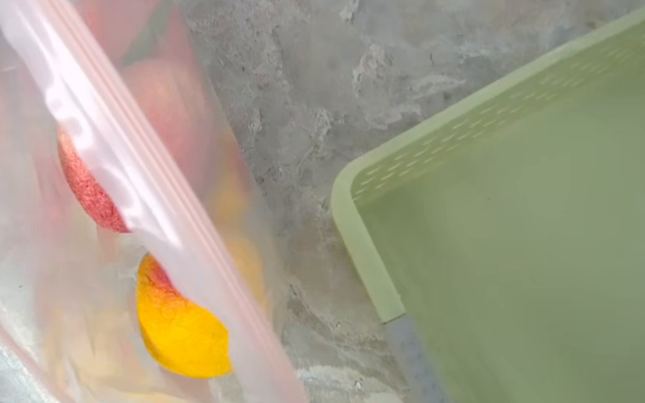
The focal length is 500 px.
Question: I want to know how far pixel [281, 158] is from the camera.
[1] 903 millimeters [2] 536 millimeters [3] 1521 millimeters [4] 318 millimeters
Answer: 4

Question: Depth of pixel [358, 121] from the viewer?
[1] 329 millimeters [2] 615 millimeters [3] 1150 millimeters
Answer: 1

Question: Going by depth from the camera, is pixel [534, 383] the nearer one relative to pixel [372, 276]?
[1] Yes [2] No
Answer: 2

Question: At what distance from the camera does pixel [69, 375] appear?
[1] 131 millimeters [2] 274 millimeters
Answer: 2

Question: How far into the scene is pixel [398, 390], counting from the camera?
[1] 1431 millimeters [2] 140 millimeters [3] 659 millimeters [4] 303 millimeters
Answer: 4

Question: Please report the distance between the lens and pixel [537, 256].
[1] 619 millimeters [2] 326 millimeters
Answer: 2

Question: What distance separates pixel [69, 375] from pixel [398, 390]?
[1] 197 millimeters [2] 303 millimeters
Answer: 1

